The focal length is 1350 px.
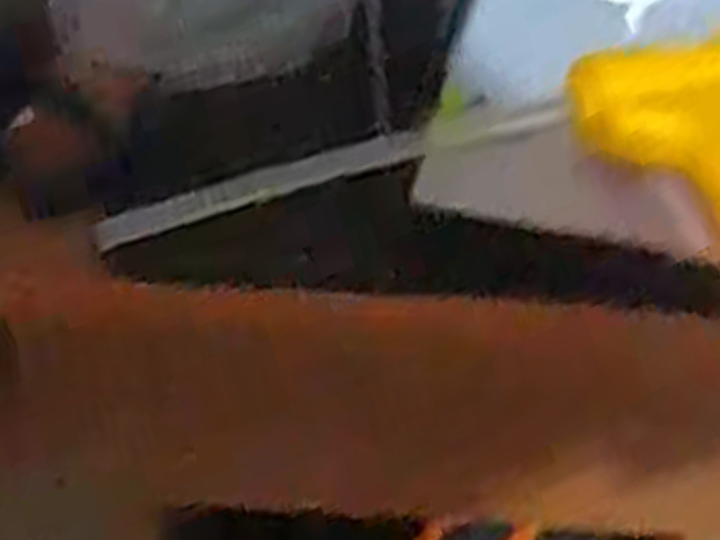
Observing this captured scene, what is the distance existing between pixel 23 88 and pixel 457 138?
142 mm

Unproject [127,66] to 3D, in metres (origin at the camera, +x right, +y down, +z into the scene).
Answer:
(-0.075, -0.066, 0.446)

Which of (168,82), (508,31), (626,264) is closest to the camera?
(626,264)

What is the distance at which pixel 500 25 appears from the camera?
0.50m

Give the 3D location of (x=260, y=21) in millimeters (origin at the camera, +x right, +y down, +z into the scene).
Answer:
(-33, -83, 456)

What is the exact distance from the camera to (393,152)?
391 mm

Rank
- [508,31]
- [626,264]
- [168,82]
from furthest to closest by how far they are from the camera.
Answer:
[508,31], [168,82], [626,264]

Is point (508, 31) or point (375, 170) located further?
point (508, 31)

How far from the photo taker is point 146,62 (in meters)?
0.45

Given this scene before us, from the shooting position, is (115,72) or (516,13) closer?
(115,72)

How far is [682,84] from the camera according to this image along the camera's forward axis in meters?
0.40

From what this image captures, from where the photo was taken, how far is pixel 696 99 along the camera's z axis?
394 millimetres

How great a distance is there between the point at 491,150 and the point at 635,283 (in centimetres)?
6.2

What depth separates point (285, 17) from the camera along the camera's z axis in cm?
45.8

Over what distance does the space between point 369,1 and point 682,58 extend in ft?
0.39

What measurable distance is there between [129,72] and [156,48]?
1.2 centimetres

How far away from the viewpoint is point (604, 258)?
14.73 inches

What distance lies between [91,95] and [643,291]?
18.8 cm

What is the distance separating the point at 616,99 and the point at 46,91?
18.1 cm

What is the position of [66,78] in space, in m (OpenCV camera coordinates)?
(-0.095, -0.062, 0.444)

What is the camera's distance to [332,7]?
1.522ft

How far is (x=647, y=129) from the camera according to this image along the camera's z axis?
1.258 ft
